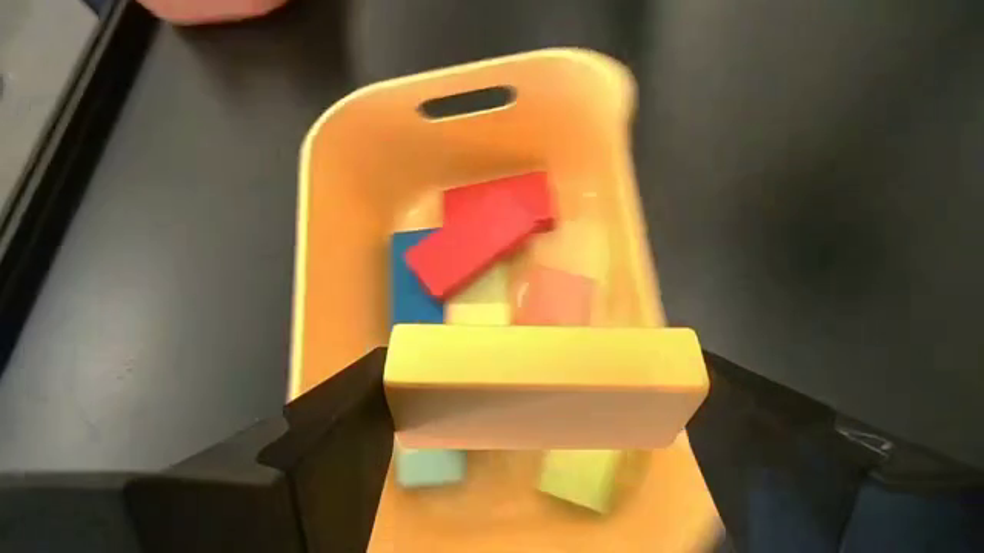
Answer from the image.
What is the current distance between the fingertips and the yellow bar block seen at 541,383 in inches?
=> roughly 0.7 in
